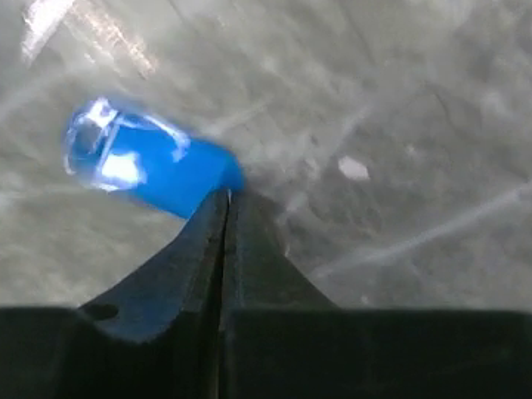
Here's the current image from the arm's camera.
The physical width of the blue key comes out to 0.021 m.
In the real world, the longest dimension of the blue key is about 0.047 m.
Relative to the camera, the blue key sits at a depth of 0.152 m.
